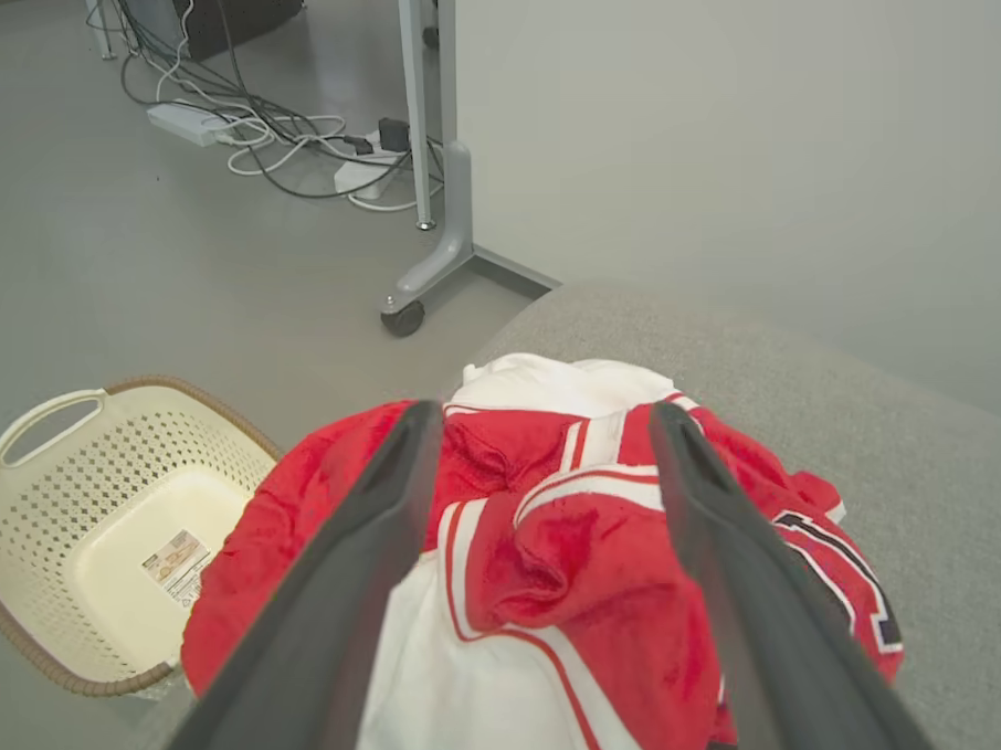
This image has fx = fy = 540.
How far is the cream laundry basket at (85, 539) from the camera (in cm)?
46.6
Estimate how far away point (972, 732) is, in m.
0.220
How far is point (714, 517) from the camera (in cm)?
7.6
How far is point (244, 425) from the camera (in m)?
0.555
